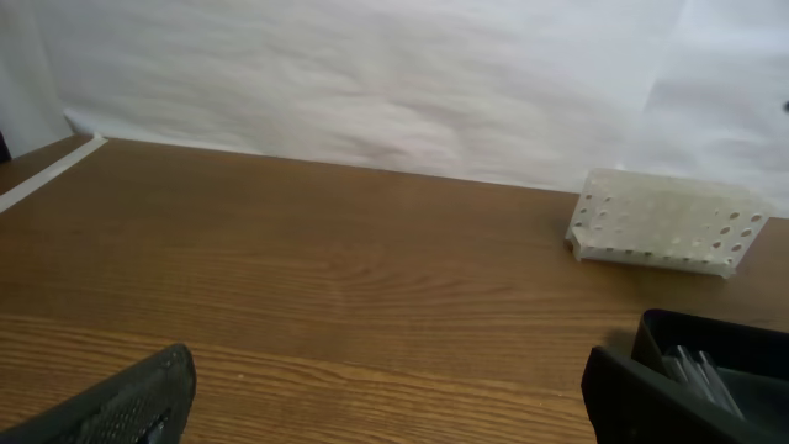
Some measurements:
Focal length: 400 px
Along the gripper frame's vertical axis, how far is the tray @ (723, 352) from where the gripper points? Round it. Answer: down by 7in
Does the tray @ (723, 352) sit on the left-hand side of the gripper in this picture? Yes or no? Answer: no
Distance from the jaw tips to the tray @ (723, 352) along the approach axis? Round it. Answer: 8in
